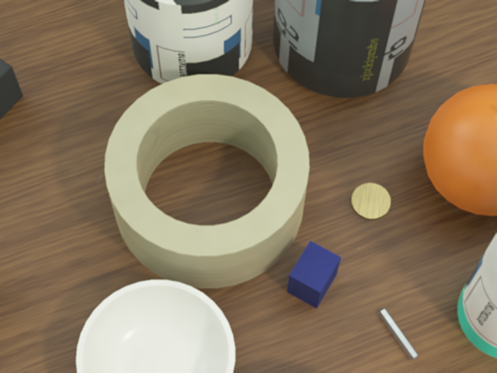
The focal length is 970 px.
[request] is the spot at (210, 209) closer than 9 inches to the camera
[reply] no
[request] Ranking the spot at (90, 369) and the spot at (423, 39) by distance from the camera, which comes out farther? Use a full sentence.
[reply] Ranking the spot at (90, 369) and the spot at (423, 39) by depth, the farther comes out as the spot at (423, 39).
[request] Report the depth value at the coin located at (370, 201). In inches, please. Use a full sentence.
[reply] From the viewpoint of this photo, the coin located at (370, 201) is 22.1 inches away.
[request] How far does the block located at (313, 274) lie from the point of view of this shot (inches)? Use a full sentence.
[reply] Along the camera's viewing axis, the block located at (313, 274) is 20.3 inches out.
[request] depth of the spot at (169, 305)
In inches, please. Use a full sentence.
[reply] The picture puts the spot at (169, 305) at a depth of 20.5 inches.
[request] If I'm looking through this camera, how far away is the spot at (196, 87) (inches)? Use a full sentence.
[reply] Measured from the camera, the spot at (196, 87) is 21.3 inches away.
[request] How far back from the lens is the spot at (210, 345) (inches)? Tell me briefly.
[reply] The depth of the spot at (210, 345) is 20.2 inches.
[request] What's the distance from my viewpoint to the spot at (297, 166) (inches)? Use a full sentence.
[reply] The camera's distance to the spot at (297, 166) comes out to 20.4 inches.
